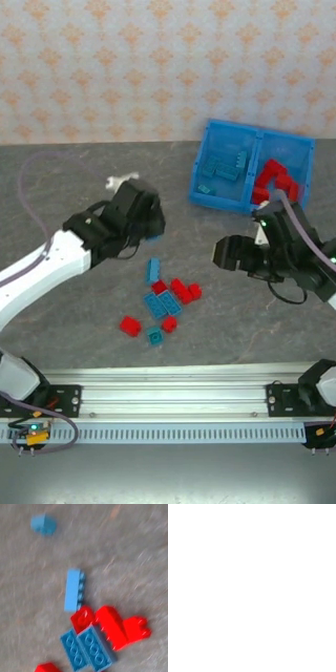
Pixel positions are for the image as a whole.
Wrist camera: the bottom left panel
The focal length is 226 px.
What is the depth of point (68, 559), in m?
0.390
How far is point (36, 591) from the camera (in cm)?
42.6
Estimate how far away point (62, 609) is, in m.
0.392
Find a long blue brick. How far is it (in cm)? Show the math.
Position in the image: (75, 589)
Endpoints: (73, 612), (76, 569)
Span in pixels = sqrt((76 - 73)^2 + (612 - 569)^2) = 43 px
True span: about 6.5 cm
Depth = focal length * true span / span in pixels = 226 * 6.5 / 43 = 34.2 cm
